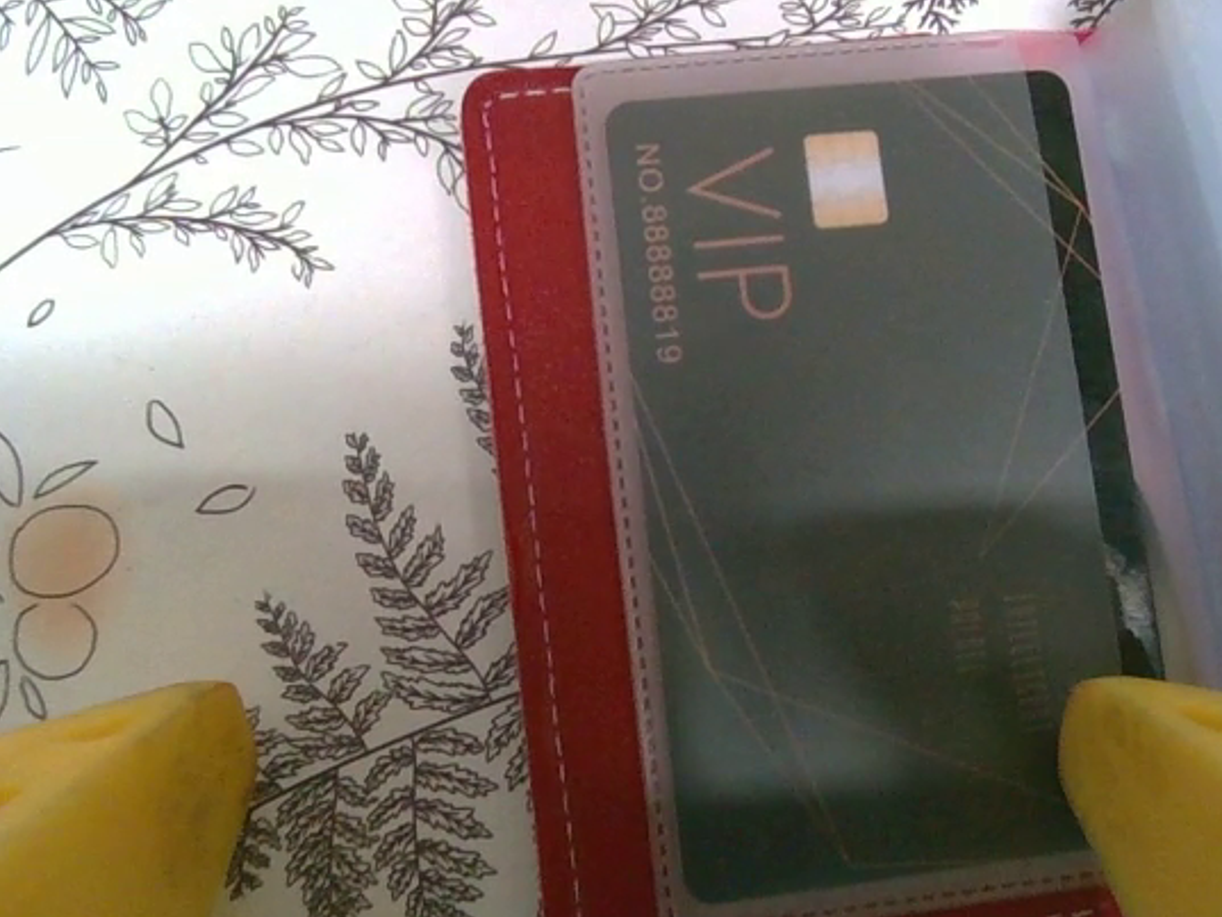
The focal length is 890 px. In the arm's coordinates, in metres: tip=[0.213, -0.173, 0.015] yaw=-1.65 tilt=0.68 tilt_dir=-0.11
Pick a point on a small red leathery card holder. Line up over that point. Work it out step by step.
Small red leathery card holder: at (676, 829)
Spot straight below the gripper: (689, 717)
Gap right in the picture ≈ -0.002 m
Gap up in the picture ≈ -0.011 m
Picture right, in the arm's axes = (cos(yaw), sin(yaw)) = (cos(-1.65), sin(-1.65)) = (-0.079, -0.997)
Picture up, in the arm's axes = (-sin(yaw), cos(yaw)) = (0.997, -0.079)
Move = gap right · picture right + gap up · picture up = -0.002 · (-0.079, -0.997) + (-0.011) · (0.997, -0.079) = (-0.011, 0.003) m
New position = tip + move = (0.213, -0.173) + (-0.011, 0.003) = (0.202, -0.170) m
Distance to move = √((-0.011)² + 0.003²) = 0.011 m
Already lined up (within 0.02 m)? 0.011 < 0.02, so yes
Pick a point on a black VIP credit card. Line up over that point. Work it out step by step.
Black VIP credit card: at (884, 526)
Spot straight below the gripper: (689, 717)
Gap right in the picture ≈ 0.021 m
Gap up in the picture ≈ 0.020 m
Picture right, in the arm's axes = (cos(yaw), sin(yaw)) = (cos(-1.65), sin(-1.65)) = (-0.079, -0.997)
Picture up, in the arm's axes = (-sin(yaw), cos(yaw)) = (0.997, -0.079)
Move = gap right · picture right + gap up · picture up = 0.021 · (-0.079, -0.997) + 0.020 · (0.997, -0.079) = (0.018, -0.023) m
New position = tip + move = (0.213, -0.173) + (0.018, -0.023) = (0.231, -0.196) m
Distance to move = √(0.018² + (-0.023)²) = 0.029 m
Already lined up (within 0.02 m)? 0.029 ≥ 0.02, so no
